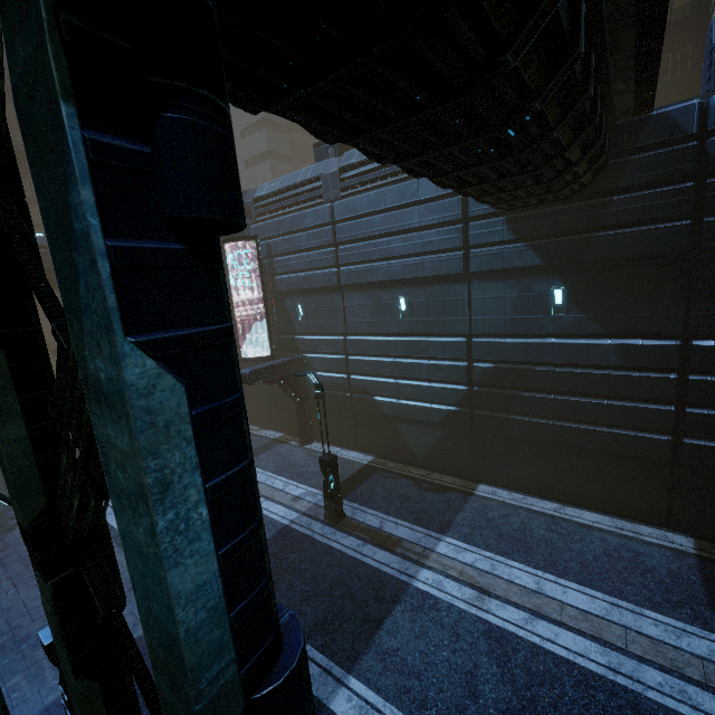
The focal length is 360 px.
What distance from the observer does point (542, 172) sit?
24.5 ft

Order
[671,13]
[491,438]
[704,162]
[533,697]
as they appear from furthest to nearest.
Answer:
1. [671,13]
2. [491,438]
3. [704,162]
4. [533,697]

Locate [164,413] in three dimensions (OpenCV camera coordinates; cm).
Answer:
(-56, 16, 103)

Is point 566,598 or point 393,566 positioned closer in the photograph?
point 566,598

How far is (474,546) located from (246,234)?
59.2 ft

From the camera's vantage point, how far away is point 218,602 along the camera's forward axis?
1.21 m

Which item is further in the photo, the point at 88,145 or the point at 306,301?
the point at 306,301

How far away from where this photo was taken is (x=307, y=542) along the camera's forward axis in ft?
39.1

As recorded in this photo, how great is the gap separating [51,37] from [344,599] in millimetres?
11404

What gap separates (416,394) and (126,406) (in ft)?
48.2

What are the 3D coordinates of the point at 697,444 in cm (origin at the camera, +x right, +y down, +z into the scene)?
(957, 244, 1005)

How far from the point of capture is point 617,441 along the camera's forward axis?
11.2m

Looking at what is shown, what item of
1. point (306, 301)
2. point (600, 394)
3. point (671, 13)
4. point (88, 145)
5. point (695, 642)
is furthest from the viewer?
point (671, 13)

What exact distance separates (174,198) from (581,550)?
44.0 ft

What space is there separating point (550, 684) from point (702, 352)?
29.3ft

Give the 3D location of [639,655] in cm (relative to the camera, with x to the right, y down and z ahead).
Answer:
(598, 631, 758)

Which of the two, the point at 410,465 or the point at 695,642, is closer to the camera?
the point at 695,642

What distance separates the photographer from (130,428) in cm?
97

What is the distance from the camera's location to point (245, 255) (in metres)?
20.0

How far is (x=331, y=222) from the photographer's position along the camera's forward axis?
1608 centimetres

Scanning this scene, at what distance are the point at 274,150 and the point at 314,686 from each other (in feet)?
136

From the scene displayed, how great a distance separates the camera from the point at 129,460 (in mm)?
1032

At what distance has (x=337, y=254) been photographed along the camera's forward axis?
1623 cm
